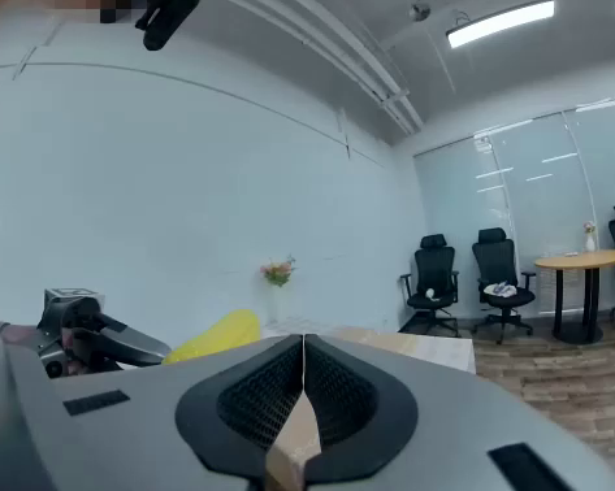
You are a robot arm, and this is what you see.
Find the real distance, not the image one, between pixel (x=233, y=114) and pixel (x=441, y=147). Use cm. 269.7
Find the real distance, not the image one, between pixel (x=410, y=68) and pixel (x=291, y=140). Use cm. 225.3
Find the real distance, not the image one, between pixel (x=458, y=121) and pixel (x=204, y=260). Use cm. 330.4
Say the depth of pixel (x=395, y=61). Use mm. 1787
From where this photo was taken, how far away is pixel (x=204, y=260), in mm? 873
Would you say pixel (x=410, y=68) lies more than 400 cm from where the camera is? no
